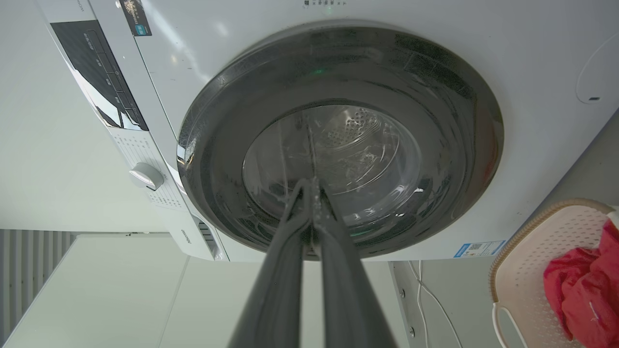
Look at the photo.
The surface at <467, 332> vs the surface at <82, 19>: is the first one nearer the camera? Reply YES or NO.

NO

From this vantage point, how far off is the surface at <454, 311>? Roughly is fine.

85 cm

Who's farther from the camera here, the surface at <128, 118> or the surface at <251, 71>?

the surface at <128, 118>

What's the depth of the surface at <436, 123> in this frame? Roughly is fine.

31 cm

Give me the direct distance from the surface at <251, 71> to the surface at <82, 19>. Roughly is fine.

24 cm

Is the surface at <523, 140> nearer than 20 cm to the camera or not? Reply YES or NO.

NO

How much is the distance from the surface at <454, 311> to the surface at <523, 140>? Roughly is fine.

75 cm

